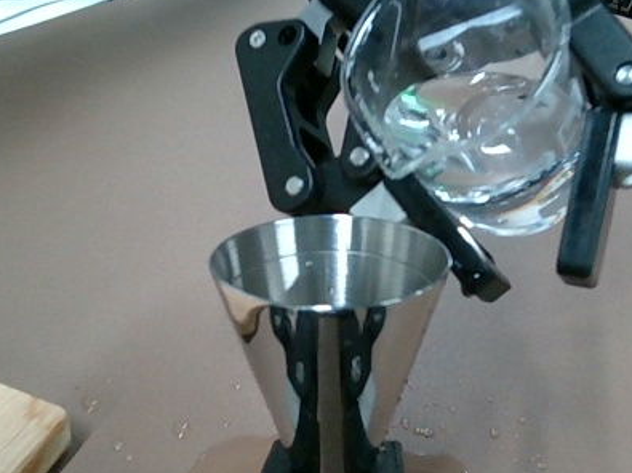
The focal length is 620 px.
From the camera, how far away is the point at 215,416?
0.839 feet

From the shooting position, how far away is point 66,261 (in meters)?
0.320

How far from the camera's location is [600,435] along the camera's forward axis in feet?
0.890

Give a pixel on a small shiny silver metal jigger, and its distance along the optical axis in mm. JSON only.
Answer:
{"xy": [330, 331], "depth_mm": 106}

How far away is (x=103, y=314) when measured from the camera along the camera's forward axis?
0.962ft

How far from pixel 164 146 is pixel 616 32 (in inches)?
12.87

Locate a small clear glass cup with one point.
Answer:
[477,95]

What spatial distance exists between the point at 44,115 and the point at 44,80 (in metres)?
0.059

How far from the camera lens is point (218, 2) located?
702 millimetres

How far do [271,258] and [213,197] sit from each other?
247 millimetres

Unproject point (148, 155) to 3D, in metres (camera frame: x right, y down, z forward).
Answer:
(-0.108, -0.052, 0.413)

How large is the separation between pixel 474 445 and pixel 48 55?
44.5cm

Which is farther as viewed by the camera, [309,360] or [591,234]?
[591,234]

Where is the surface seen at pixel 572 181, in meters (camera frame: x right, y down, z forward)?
(0.072, -0.016, 0.169)

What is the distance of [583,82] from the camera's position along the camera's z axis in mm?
157

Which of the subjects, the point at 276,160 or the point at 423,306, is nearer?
the point at 423,306

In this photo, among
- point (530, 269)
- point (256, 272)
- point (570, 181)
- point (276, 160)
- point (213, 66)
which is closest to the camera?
point (256, 272)

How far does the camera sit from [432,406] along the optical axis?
0.274m

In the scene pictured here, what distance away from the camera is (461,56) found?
0.165 meters
